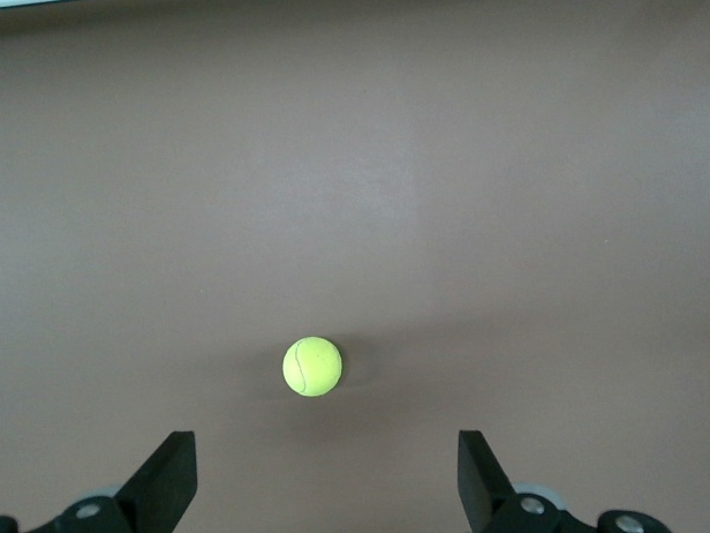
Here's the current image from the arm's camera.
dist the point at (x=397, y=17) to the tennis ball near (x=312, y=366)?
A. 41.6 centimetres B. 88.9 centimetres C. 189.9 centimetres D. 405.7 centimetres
A

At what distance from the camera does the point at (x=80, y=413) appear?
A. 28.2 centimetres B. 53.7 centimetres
B

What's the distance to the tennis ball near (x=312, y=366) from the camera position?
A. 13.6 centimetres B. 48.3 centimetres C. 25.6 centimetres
B

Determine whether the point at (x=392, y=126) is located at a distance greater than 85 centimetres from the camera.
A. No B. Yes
A

